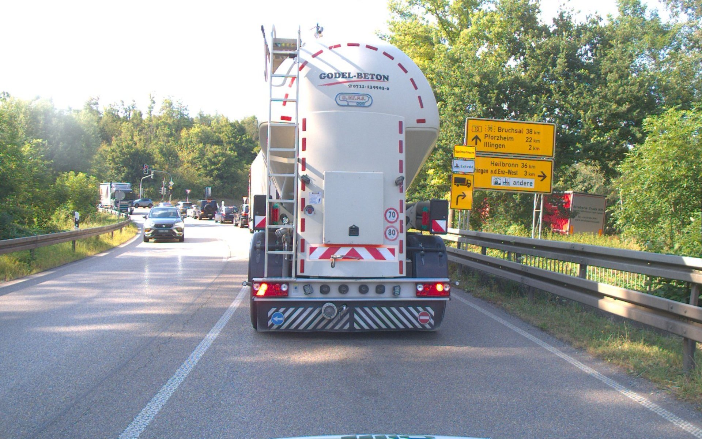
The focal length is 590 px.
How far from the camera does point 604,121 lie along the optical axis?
78.0 ft

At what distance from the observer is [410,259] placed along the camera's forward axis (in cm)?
801

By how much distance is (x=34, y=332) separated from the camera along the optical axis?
7.42 meters

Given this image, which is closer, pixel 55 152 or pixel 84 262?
pixel 84 262

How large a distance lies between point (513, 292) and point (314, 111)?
18.2ft

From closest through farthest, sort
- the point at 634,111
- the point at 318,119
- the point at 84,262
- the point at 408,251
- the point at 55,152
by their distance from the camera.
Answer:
the point at 318,119, the point at 408,251, the point at 84,262, the point at 634,111, the point at 55,152

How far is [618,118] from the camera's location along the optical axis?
77.4 feet

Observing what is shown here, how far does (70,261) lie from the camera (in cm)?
1718

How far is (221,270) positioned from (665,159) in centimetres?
1153

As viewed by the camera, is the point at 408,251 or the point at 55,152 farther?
the point at 55,152

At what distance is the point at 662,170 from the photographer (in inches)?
565

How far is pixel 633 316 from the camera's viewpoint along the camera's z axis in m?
6.63

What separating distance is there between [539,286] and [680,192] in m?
7.38

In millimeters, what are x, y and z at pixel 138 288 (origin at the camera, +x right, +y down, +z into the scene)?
(-4298, 1359, 11613)

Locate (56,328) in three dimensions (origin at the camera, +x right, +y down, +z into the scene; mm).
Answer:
(-3873, 1390, 7627)

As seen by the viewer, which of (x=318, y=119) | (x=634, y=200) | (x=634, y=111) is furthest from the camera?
(x=634, y=111)

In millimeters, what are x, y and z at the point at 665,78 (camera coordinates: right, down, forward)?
(15857, -6708, 30291)

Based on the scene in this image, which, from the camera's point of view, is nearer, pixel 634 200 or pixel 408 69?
pixel 408 69

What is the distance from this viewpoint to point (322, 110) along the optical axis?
7361 mm

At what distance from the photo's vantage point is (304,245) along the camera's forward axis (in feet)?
23.6

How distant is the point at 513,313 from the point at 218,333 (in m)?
4.61

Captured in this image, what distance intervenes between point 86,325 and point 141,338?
1.31 metres

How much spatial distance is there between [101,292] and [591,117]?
19.6 metres
